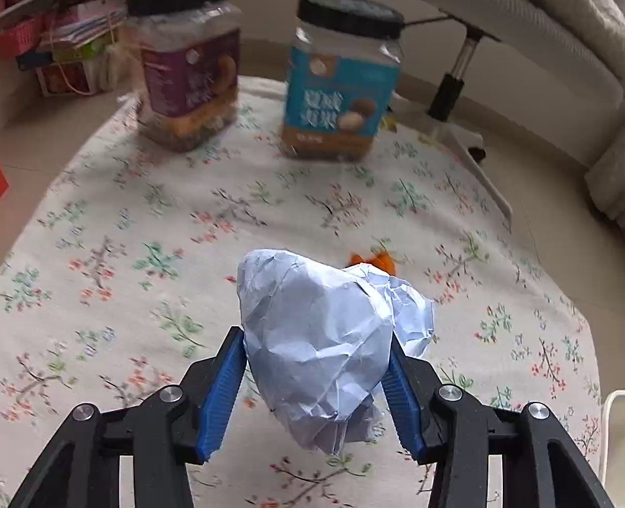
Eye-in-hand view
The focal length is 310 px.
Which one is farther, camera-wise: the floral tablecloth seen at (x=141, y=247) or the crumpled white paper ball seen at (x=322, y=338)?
the floral tablecloth
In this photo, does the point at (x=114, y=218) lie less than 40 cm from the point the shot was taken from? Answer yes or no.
yes
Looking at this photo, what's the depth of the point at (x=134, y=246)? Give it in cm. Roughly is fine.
approximately 22 cm
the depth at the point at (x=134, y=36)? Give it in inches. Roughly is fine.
approximately 7 in
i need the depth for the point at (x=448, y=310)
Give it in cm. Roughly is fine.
approximately 24 cm
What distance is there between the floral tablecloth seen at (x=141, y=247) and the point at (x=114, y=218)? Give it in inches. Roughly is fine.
approximately 2 in
